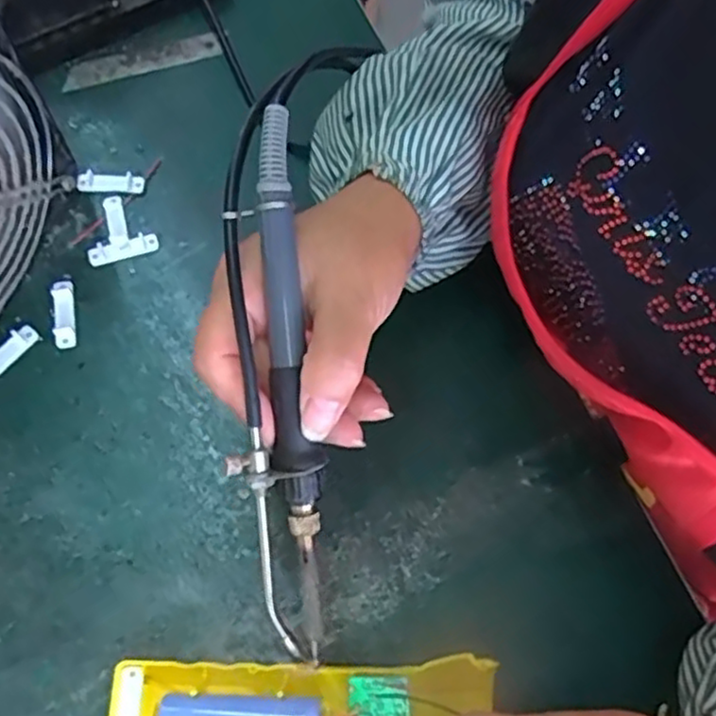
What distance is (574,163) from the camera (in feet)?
0.896

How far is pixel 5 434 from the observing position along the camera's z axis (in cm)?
34.5

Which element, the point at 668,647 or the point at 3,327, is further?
the point at 3,327

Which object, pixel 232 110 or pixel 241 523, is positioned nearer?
pixel 241 523

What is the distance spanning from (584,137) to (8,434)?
0.967 ft

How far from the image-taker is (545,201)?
0.289m

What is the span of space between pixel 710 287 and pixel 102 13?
0.381 metres

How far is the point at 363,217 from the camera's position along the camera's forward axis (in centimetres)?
27.9

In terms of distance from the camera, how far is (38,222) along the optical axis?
365mm

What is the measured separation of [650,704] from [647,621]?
35 mm

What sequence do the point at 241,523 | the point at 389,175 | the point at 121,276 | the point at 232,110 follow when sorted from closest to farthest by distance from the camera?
the point at 389,175 < the point at 241,523 < the point at 121,276 < the point at 232,110

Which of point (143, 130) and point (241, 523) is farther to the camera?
point (143, 130)

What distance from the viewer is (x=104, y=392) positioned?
14.00 inches

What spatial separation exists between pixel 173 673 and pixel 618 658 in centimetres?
19.9

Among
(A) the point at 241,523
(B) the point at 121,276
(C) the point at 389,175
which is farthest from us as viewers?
(B) the point at 121,276

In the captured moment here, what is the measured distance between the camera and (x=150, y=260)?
1.259ft

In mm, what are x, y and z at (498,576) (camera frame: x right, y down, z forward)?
(67, 105, 337)

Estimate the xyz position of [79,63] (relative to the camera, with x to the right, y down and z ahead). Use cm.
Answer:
(-16.9, -17.9, 42.8)

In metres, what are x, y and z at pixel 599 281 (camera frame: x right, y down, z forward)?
(0.095, -0.030, 0.276)

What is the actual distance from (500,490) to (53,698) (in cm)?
22.4

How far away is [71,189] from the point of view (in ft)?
1.270

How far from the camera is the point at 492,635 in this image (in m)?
0.326

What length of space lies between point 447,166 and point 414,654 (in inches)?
8.66
